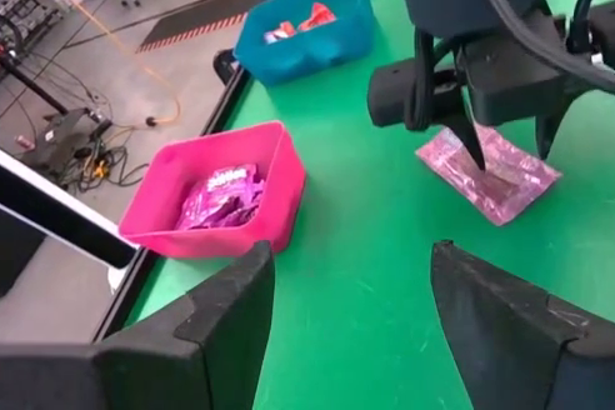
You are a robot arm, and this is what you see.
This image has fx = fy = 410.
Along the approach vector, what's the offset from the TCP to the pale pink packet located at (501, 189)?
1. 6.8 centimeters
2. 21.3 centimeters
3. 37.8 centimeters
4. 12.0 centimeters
2.

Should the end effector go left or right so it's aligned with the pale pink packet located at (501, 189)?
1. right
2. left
1.

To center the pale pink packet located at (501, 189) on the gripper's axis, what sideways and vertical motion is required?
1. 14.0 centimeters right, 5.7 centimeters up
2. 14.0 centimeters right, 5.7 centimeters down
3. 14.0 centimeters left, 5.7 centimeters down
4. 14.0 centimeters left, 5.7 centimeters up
2.

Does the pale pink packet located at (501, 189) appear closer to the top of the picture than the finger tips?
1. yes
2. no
1.

